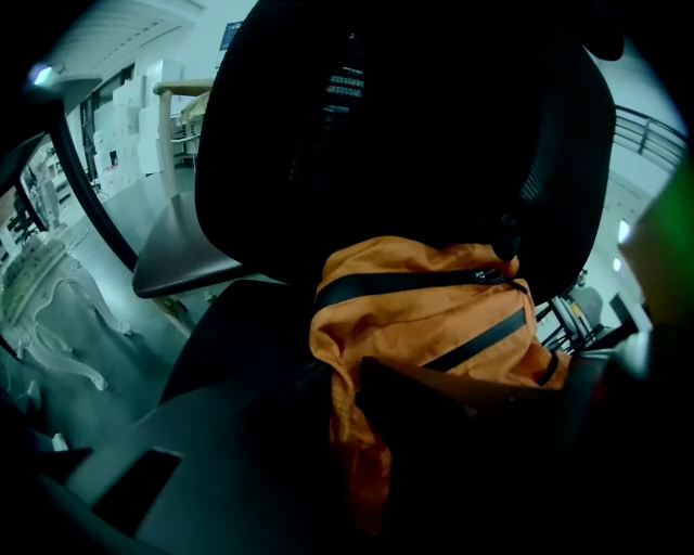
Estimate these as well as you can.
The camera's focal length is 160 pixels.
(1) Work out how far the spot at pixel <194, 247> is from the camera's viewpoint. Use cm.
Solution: about 18.0 centimeters
